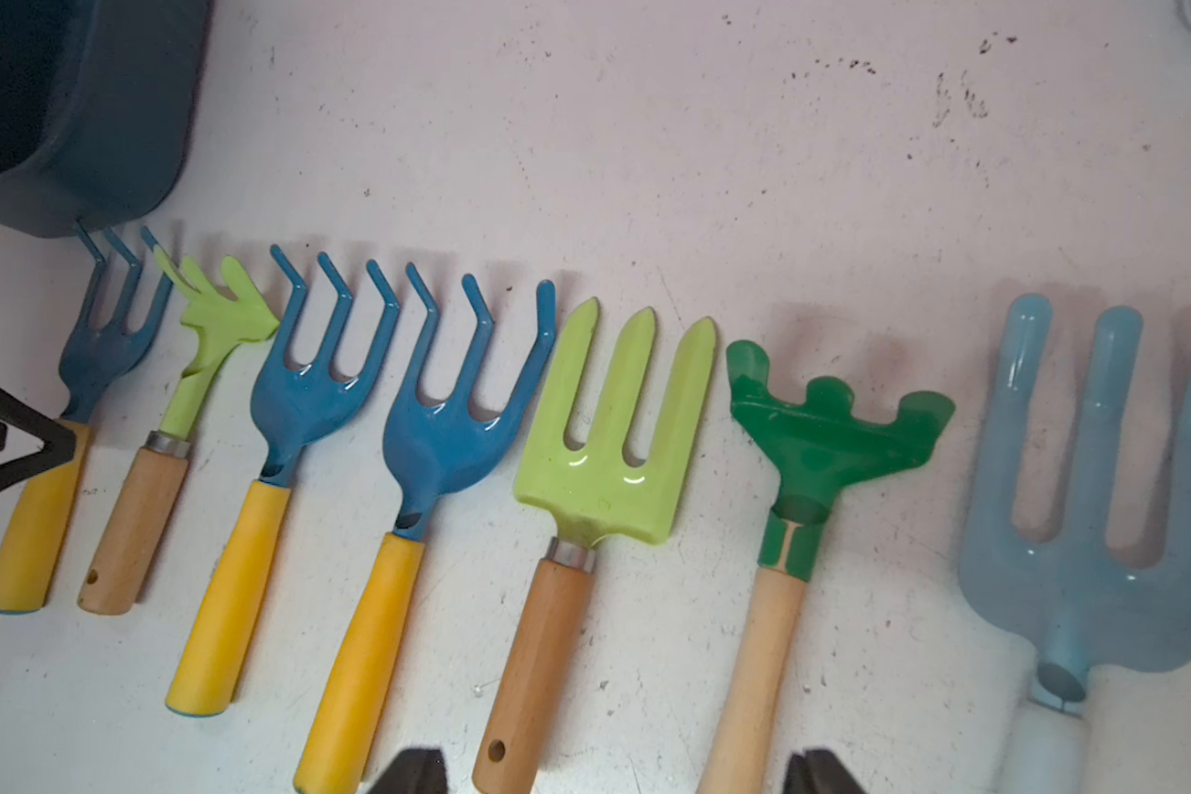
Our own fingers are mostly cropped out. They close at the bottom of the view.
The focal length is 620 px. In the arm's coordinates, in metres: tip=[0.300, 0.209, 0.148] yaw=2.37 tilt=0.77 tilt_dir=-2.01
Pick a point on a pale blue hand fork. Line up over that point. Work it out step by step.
Pale blue hand fork: pixel (1098, 610)
Spot straight below the gripper: (742, 696)
Gap right in the image ≈ 0.107 m
Gap up in the image ≈ 0.026 m
Image right, in the arm's axes = (cos(yaw), sin(yaw)) = (cos(2.37), sin(2.37)) = (-0.717, 0.697)
Image up, in the arm's axes = (-sin(yaw), cos(yaw)) = (-0.697, -0.717)
Move = gap right × image right + gap up × image up = 0.107 × (-0.717, 0.697) + 0.026 × (-0.697, -0.717) = (-0.095, 0.056) m
New position = tip + move = (0.300, 0.209) + (-0.095, 0.056) = (0.205, 0.265) m
Length of the move = √((-0.095)² + 0.056²) = 0.110 m
Already lined up (within 0.02 m)? 0.110 ≥ 0.02, so no
